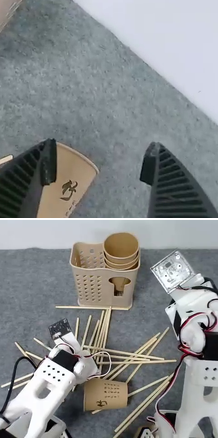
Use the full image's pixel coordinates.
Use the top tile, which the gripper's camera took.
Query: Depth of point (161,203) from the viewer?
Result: Approx. 9.4 centimetres
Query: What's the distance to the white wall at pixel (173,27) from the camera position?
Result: Approx. 43.8 centimetres
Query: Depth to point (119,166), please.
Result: Approx. 41.0 centimetres
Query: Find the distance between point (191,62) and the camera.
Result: Approx. 48.4 centimetres
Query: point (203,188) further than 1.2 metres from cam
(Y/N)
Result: N
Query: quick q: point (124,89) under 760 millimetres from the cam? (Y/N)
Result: Y
